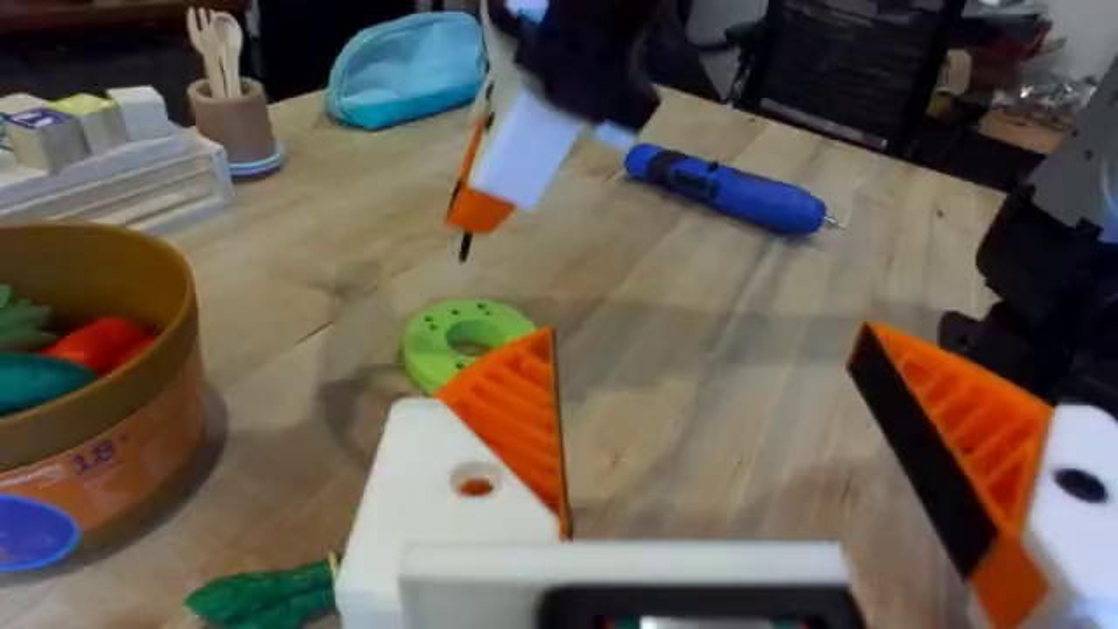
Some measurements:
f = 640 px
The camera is 11.0 inches above the table.
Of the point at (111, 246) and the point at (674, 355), the point at (674, 355) is lower.
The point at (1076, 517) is 8.1 inches above the table.
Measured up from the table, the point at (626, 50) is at 8.5 inches.
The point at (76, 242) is 3.5 inches above the table.
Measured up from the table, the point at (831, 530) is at 0.0 inches.
